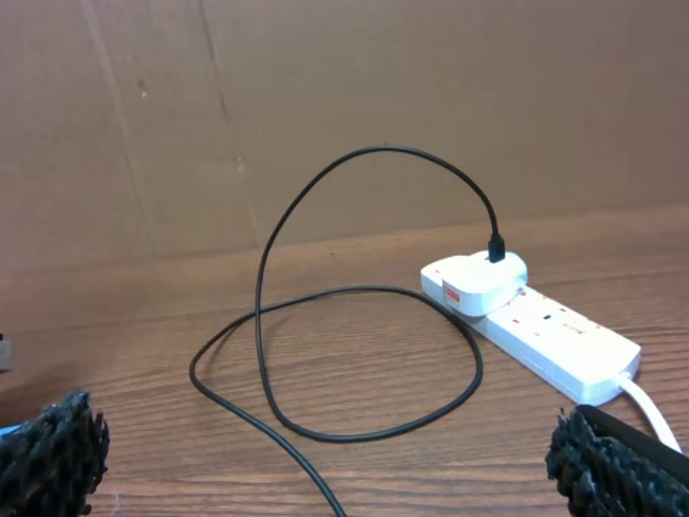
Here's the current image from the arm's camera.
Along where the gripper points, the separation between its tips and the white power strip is 19.4 centimetres.
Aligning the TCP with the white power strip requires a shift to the right.
